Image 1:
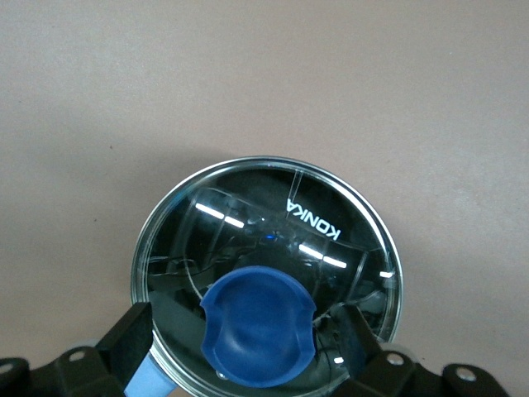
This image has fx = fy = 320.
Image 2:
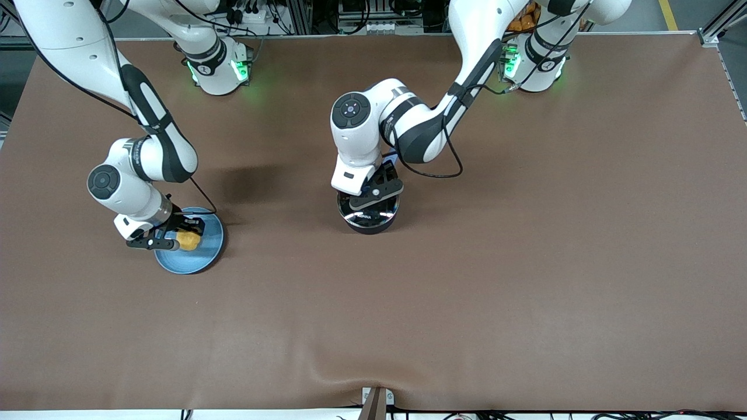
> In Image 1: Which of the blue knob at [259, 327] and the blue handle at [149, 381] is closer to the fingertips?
The blue knob.
